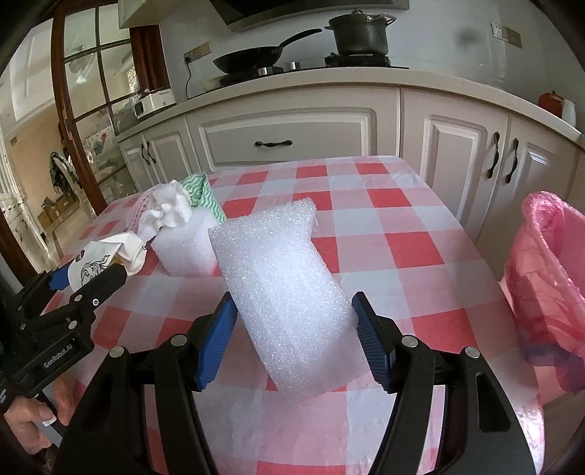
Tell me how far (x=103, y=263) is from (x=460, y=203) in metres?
0.725

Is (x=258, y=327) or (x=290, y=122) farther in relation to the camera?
(x=290, y=122)

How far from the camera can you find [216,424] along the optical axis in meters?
0.113

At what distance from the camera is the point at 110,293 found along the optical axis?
0.121 meters

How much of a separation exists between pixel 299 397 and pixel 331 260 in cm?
14.9

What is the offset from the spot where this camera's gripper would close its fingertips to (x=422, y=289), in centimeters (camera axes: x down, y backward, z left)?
(0.8, -5.0, -11.6)

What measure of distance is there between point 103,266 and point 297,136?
58.7 cm

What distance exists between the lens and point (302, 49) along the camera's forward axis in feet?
2.668

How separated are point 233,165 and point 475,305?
31.34 inches

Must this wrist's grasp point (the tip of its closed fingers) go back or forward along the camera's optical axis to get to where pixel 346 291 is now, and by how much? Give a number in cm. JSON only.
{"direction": "forward", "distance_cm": 6.4}

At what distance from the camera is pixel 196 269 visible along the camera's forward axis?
22.4cm

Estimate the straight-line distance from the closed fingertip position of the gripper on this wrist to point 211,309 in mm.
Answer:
107

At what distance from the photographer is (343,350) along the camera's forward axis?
96 millimetres

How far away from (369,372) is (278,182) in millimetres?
332

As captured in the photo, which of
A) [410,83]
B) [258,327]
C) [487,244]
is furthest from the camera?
[487,244]

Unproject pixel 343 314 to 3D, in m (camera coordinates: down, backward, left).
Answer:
(0.035, -0.103, -0.024)

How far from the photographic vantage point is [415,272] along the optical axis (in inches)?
7.71

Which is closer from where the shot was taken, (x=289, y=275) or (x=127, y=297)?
(x=289, y=275)

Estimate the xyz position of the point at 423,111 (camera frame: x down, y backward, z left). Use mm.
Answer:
(-306, -402, -306)

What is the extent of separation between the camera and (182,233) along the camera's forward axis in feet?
0.692

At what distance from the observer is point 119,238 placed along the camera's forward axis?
5.64 inches

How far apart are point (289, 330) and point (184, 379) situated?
0.053 m

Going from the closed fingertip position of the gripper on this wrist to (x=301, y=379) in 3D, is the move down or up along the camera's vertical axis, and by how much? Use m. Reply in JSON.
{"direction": "down", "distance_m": 0.028}

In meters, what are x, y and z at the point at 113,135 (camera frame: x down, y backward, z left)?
(-0.740, -1.063, 1.267)

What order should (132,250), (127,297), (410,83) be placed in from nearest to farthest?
1. (132,250)
2. (127,297)
3. (410,83)

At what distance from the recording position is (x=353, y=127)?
512 mm

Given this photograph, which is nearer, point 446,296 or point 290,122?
point 446,296
